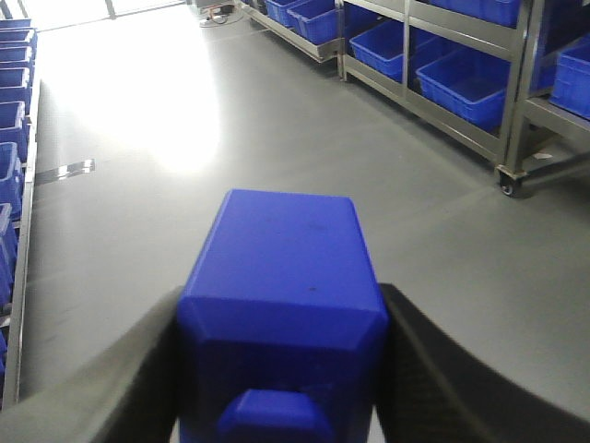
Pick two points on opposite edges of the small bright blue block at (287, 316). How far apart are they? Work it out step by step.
Real size ≈ 4.4 cm
Endpoints: (177, 316), (387, 316)
Size in pixels = 387 − 177 = 210 px
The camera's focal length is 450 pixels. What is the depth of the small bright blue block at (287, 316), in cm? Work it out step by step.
Depth = focal length × real size / size in pixels = 450 × 4.4 / 210 = 9.4 cm
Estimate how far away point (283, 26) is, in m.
3.16
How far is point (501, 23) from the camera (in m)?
1.51
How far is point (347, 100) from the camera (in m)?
2.54
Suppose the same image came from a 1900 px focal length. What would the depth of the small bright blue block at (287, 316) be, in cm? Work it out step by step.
Depth = focal length × real size / size in pixels = 1900 × 4.4 / 210 = 39.8 cm
